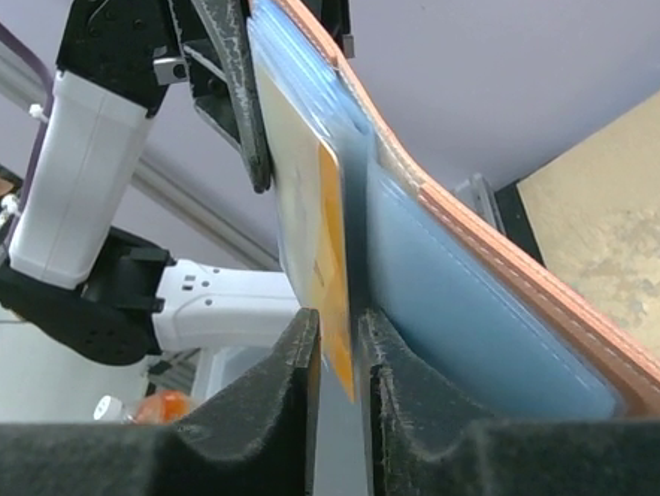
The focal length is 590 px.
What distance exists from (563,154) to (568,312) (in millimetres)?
646

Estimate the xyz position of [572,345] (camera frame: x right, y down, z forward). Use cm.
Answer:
(3.6, 1.4, 8.5)

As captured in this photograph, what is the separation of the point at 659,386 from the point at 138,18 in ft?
1.02

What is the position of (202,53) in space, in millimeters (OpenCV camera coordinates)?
(-44, -68, 204)

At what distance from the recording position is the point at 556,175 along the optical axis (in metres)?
0.66

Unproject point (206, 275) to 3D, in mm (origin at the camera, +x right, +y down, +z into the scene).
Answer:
(-98, 22, 472)

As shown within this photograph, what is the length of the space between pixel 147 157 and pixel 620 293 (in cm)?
56.0

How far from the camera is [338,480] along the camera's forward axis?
0.63m

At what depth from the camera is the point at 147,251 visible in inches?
18.41

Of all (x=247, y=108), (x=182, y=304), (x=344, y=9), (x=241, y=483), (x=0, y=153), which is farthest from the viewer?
(x=0, y=153)

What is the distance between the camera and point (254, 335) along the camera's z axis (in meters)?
0.46

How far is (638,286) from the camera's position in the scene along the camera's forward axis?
503 millimetres

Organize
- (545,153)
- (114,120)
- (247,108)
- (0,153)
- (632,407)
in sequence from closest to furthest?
(632,407) < (247,108) < (114,120) < (545,153) < (0,153)

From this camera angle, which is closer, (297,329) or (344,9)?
(297,329)

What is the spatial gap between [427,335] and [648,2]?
62.1cm

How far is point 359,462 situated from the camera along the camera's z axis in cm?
62.0

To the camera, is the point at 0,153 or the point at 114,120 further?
the point at 0,153

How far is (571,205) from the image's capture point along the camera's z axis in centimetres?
61.7

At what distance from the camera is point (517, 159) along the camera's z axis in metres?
0.73

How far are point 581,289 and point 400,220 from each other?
1.619 ft

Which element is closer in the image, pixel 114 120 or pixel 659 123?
pixel 114 120

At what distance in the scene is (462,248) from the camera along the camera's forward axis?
3.83 inches
